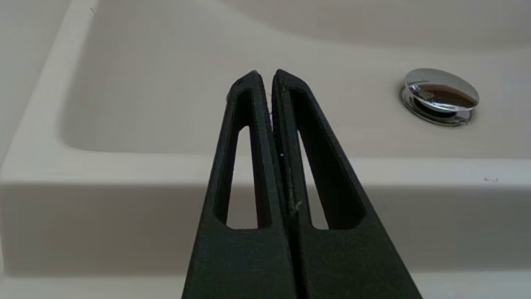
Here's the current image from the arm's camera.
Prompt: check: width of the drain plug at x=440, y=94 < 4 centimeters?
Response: No

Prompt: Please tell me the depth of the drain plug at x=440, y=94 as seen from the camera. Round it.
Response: Estimated at 43 centimeters.

